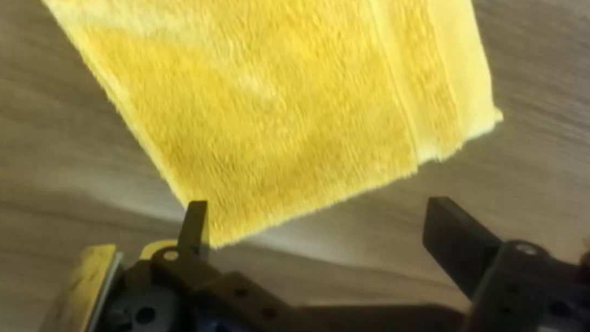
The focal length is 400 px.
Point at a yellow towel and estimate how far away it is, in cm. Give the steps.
Pixel: (295, 83)
Edges: (118, 109), (497, 109)
Size in pixels = 497 - 118 = 379 px
Actual size ≈ 20.3 cm
Distance = focal length × actual size / size in pixels = 400 × 20.3 / 379 = 21.4 cm
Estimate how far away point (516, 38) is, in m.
0.204
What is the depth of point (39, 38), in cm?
19.6
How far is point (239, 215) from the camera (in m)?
0.240
